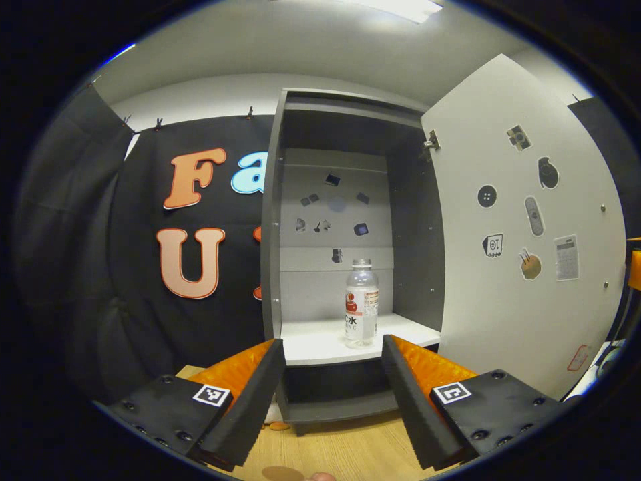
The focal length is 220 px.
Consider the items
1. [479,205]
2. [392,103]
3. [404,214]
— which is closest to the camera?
[479,205]

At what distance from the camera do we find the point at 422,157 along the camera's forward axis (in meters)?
0.47

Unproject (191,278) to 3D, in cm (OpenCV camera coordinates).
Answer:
(-50.4, 16.6, 71.1)

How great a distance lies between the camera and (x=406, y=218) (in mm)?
576

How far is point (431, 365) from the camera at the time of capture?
89 millimetres

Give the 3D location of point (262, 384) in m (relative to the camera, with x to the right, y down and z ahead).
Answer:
(-0.033, 0.088, 0.088)

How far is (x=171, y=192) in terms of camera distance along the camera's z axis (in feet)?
2.46

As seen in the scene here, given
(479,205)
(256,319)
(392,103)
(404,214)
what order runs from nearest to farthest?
(479,205), (392,103), (404,214), (256,319)

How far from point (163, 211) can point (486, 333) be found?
1118 millimetres

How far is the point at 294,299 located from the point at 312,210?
12.26 inches

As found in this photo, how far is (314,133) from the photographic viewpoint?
0.53m

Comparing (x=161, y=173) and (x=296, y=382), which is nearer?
(x=296, y=382)

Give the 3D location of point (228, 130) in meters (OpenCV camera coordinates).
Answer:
(-0.453, -0.608, 0.846)

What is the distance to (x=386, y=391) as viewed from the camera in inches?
15.79

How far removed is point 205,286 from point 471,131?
3.106ft

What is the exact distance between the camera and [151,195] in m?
0.73

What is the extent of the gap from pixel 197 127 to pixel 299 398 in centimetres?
132.3

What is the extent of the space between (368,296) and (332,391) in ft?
1.15

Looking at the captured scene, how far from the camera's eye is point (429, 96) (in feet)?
4.52

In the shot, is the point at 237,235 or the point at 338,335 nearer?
the point at 338,335

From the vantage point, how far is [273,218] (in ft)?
1.20

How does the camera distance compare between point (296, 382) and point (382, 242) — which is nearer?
point (296, 382)

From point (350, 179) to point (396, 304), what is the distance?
0.49m
